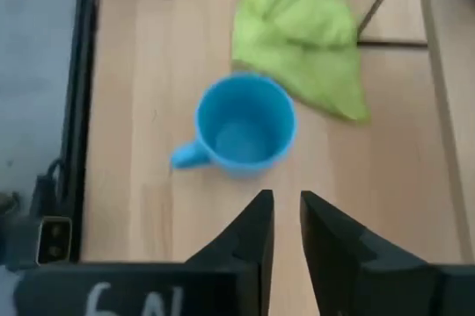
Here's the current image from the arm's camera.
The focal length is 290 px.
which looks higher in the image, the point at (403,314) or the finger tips the finger tips
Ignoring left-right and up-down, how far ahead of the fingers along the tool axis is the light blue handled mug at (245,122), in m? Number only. 0.224
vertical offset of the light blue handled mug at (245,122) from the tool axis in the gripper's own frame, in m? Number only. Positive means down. 0.022
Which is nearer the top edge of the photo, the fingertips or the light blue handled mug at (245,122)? the light blue handled mug at (245,122)
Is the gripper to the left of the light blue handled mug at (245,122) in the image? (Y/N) N
